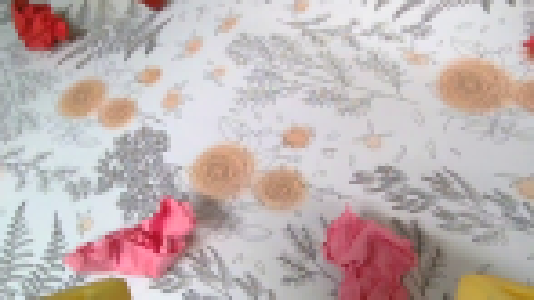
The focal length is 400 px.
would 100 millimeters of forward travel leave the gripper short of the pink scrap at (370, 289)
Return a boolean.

false

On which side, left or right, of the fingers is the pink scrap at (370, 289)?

right

